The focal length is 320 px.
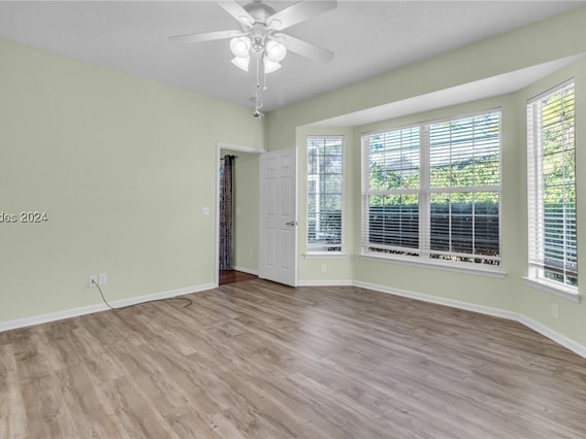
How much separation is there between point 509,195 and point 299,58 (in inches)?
108

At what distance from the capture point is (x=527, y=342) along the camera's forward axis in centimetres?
284

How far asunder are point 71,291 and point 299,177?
129 inches

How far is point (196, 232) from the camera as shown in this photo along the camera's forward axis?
4640 mm

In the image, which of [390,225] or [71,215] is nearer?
[71,215]

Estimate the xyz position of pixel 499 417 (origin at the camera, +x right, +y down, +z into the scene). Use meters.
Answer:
(1.18, 1.14, 1.81)

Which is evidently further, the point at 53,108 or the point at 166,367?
the point at 53,108

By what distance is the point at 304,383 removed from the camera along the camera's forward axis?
2.17 metres

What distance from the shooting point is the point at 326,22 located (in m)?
2.78

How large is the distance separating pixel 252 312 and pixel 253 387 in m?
1.57

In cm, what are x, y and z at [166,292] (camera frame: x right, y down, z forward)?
(-170, 98, 430)

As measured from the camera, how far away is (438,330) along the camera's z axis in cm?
313

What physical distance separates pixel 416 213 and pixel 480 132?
4.05 feet

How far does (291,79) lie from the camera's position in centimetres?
406

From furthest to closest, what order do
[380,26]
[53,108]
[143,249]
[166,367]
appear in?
[143,249], [53,108], [380,26], [166,367]

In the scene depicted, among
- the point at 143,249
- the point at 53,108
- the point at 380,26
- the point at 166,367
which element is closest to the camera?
the point at 166,367

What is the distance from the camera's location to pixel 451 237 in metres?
3.96

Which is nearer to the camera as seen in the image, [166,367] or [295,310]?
[166,367]

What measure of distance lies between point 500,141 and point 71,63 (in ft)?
15.9

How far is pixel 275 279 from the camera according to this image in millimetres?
5176

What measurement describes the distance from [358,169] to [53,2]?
3.83m

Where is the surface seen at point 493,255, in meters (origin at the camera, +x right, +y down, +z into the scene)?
(2.32, 0.41, 3.65)

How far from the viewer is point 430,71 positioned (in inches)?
136
